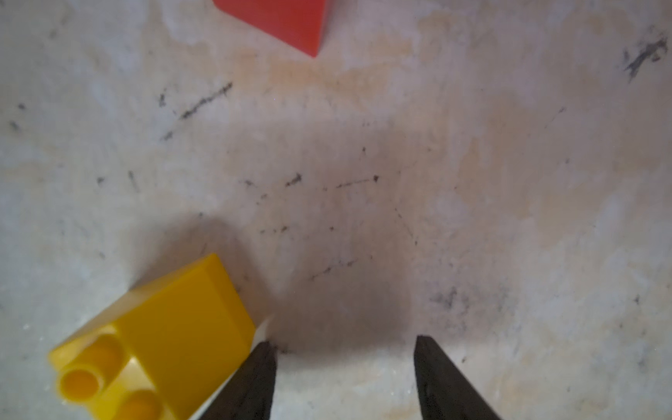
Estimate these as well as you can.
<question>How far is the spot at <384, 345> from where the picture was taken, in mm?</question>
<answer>Looks like 107 millimeters.</answer>
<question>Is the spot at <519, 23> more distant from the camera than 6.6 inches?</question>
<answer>no</answer>
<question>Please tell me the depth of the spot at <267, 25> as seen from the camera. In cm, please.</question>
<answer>Depth: 7.8 centimeters.</answer>
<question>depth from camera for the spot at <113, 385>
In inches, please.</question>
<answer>Its depth is about 2.5 inches.</answer>
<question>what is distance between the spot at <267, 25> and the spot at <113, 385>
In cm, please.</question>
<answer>Close to 9.8 centimeters.</answer>
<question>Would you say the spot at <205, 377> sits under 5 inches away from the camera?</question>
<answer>yes</answer>
